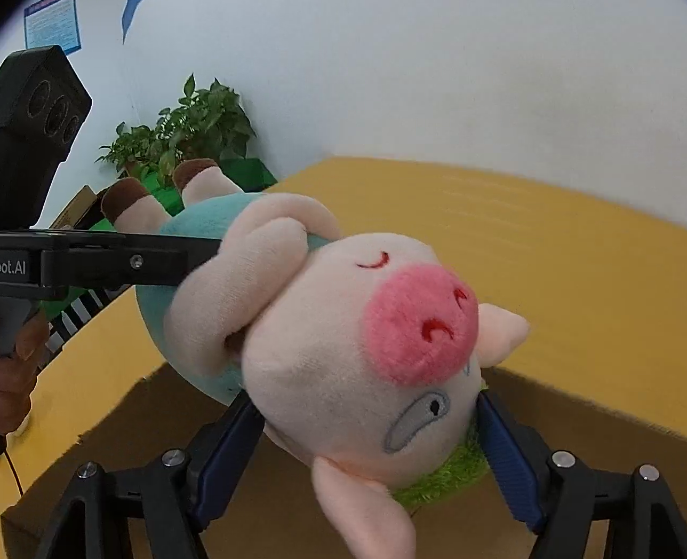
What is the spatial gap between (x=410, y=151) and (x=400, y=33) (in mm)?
286

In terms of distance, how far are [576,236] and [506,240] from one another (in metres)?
0.099

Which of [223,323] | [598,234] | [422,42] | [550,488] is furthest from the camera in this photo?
[422,42]

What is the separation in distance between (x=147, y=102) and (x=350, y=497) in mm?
2259

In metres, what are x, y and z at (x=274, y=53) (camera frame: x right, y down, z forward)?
(-0.217, -0.674, 0.797)

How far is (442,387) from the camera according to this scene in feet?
0.282

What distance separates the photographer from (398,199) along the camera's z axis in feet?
1.586

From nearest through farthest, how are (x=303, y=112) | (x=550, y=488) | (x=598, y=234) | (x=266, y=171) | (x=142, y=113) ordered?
1. (x=550, y=488)
2. (x=598, y=234)
3. (x=303, y=112)
4. (x=266, y=171)
5. (x=142, y=113)

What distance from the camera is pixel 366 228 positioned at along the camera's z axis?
16.68 inches

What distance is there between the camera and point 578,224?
349mm

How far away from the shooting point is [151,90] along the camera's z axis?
1.437 meters

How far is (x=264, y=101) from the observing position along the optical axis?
37.20 inches

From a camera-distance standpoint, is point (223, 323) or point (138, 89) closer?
point (223, 323)

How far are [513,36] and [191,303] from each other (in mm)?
647

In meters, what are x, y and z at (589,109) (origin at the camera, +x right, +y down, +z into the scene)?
(0.418, -0.309, 0.395)

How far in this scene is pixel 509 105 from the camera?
503 millimetres

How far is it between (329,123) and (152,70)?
1350 mm

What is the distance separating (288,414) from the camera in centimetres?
8.4

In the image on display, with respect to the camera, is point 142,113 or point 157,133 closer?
point 157,133

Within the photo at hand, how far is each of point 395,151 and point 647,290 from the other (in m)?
0.640

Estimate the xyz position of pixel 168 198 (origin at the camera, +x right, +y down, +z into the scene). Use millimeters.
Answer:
(-553, -260, 910)

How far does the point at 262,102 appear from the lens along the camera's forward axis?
37.74 inches

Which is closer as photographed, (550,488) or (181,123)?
(550,488)
